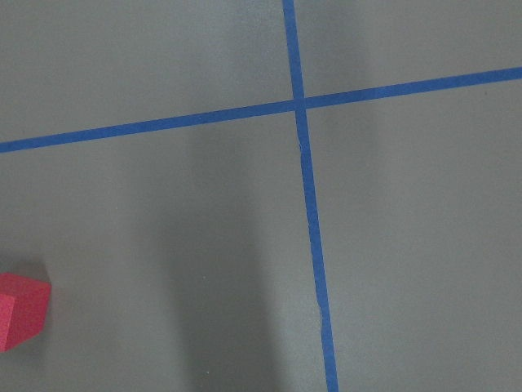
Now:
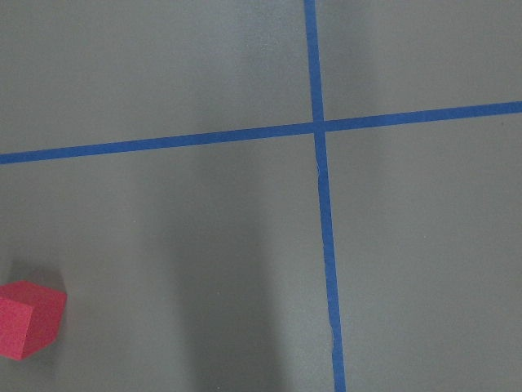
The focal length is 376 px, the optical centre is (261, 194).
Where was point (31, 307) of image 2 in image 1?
[13, 298]
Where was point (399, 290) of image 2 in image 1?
[387, 267]
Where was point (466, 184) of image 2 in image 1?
[452, 157]
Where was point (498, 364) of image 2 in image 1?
[490, 338]
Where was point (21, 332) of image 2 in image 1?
[3, 323]
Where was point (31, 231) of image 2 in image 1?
[12, 222]
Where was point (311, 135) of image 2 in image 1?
[292, 112]
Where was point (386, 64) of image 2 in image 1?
[365, 37]
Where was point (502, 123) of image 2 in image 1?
[486, 93]
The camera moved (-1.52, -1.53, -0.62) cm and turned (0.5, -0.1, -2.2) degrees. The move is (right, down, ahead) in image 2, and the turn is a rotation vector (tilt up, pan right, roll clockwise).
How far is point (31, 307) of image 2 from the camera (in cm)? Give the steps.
In image 1: (13, 298)
Lens distortion: small
With the camera's turn undone = (13, 298) rotated by (-0.5, 0.1, 2.2) degrees = (9, 292)
Shift in x = 9 - 31 = -22 px
Pixels from centre = 9 - 261 = -252 px
Depth = (focal length * move right - pixels from centre * move ahead) / shift = (376 * (-1.52) - (-252) * (-0.62)) / (-22) = (-571.52 - 156.24) / (-22) = -727.76 / (-22) = 33.1 cm
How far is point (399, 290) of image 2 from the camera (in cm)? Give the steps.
In image 1: (387, 267)
Lens distortion: small
With the camera's turn undone = (387, 267) rotated by (-0.5, 0.1, 2.2) degrees = (385, 275)
Shift in y = 275 - 290 = -15 px
Pixels from centre = 275 - 194 = 81 px
Depth = (focal length * move down - pixels from centre * move ahead) / shift = (376 * (-1.53) - 81 * (-0.62)) / (-15) = (-575.28 - (-50.22)) / (-15) = -525.06 / (-15) = 35.0 cm
